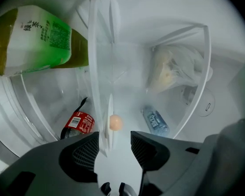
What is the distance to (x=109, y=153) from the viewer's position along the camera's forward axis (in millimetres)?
212

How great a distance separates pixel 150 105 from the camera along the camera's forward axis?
16.03 inches

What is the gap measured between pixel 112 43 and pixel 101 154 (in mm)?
473

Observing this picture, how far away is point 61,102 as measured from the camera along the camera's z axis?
0.333 meters

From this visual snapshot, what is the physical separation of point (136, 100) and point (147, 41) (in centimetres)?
30.8

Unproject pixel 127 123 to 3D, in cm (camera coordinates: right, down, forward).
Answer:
(2.8, 14.1, 34.9)

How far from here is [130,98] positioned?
39.8 cm

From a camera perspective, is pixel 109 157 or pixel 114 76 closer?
pixel 109 157

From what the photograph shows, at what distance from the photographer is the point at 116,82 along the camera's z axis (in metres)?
0.350

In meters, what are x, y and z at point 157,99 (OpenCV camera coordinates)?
(0.228, 0.006, 0.402)

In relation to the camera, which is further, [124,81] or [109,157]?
[124,81]

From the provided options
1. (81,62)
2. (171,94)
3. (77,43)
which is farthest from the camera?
(171,94)

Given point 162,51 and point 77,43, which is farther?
point 162,51

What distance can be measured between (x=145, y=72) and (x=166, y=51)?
0.475 feet

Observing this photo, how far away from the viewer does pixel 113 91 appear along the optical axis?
372 millimetres

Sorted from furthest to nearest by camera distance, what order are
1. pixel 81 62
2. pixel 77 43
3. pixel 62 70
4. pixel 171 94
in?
pixel 171 94 → pixel 62 70 → pixel 81 62 → pixel 77 43

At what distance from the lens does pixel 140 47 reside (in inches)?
10.59

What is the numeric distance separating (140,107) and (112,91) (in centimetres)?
21.6

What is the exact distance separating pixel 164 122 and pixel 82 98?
44.5cm

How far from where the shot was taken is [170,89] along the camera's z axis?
0.364 m

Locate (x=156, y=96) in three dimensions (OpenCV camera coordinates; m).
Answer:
(0.210, -0.010, 0.393)

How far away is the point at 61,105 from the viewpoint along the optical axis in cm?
33.4

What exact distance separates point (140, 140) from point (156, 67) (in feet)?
0.972
